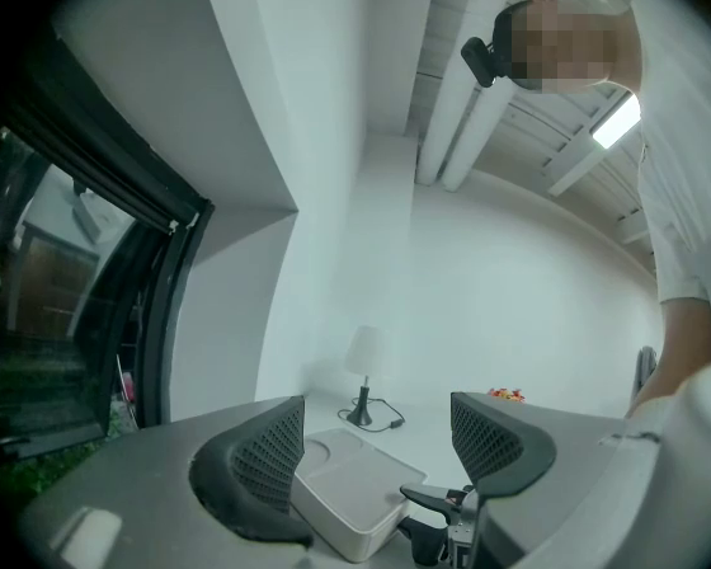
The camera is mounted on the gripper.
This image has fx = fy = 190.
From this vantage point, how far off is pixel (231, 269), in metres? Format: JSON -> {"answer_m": 0.437}
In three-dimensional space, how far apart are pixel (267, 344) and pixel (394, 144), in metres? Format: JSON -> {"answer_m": 1.585}
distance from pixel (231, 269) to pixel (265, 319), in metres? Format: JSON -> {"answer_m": 0.160}
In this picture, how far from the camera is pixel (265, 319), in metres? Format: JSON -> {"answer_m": 0.404}
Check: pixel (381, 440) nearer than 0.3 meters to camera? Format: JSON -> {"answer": false}
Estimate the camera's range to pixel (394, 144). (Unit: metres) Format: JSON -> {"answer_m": 1.289}
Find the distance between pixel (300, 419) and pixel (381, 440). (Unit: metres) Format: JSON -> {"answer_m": 0.609}
